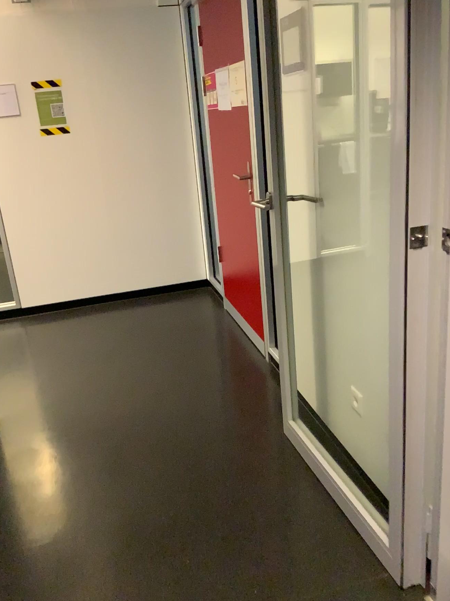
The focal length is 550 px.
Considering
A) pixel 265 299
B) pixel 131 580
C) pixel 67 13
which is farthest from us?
pixel 67 13

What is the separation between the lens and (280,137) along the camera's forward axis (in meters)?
2.07

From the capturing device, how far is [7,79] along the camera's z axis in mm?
3773

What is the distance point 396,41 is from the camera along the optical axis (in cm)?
117

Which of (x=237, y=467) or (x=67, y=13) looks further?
(x=67, y=13)

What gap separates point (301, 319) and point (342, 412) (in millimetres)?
495

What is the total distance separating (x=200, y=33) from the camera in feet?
10.7

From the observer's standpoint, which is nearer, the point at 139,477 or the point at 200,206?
the point at 139,477

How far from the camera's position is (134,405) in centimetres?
282

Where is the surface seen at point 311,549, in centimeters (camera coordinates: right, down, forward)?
(28, 81, 182)

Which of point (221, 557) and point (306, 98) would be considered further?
point (306, 98)

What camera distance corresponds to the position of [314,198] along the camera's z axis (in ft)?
7.05

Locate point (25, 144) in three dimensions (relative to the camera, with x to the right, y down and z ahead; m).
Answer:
(-1.45, -1.13, 3.93)

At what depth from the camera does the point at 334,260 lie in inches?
79.9

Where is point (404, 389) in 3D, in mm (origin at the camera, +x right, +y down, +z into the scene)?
(473, 234, 1463)

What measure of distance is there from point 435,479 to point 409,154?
87 cm

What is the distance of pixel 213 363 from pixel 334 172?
1598 millimetres

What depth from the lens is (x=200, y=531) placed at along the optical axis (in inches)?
76.0

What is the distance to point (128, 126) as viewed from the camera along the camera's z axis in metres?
4.08

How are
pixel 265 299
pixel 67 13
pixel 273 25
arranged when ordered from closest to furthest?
1. pixel 273 25
2. pixel 265 299
3. pixel 67 13

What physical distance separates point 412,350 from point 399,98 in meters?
0.62

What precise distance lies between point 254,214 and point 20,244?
214 centimetres

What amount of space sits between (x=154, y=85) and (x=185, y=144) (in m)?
0.49
